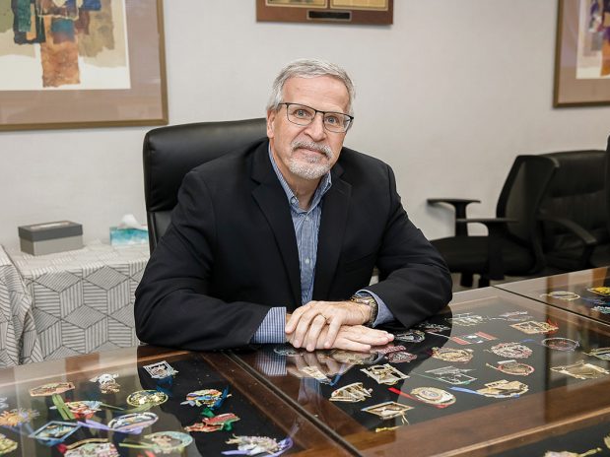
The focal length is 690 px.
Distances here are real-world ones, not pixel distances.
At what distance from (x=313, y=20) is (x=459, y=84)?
98 cm

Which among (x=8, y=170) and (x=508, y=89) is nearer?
(x=8, y=170)

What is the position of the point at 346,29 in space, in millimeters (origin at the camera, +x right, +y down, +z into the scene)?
(216, -1041, 3602)

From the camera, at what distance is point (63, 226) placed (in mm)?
2957

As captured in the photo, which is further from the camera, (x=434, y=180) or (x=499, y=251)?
(x=434, y=180)

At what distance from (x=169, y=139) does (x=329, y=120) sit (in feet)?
1.82

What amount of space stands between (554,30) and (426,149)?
1.13m

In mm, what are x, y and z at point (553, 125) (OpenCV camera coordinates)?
(1541, -639, 4273)

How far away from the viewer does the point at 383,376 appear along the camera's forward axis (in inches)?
49.2

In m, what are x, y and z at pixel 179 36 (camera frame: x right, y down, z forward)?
(-0.59, -0.90, 3.26)

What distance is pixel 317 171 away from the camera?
181 cm

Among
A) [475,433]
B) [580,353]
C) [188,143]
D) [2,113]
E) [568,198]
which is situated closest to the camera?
[475,433]

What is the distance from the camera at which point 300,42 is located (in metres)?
3.51

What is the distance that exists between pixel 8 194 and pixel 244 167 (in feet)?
5.38

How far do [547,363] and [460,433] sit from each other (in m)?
0.37

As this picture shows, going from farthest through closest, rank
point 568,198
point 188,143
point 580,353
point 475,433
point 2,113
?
1. point 568,198
2. point 2,113
3. point 188,143
4. point 580,353
5. point 475,433

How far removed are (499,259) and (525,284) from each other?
4.92 ft

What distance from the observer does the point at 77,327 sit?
8.86ft

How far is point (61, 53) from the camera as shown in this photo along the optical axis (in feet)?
10.00

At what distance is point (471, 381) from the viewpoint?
1.22m

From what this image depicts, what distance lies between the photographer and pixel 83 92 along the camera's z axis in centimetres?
312

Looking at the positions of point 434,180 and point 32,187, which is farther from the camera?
point 434,180

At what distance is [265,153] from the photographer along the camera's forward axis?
6.31ft
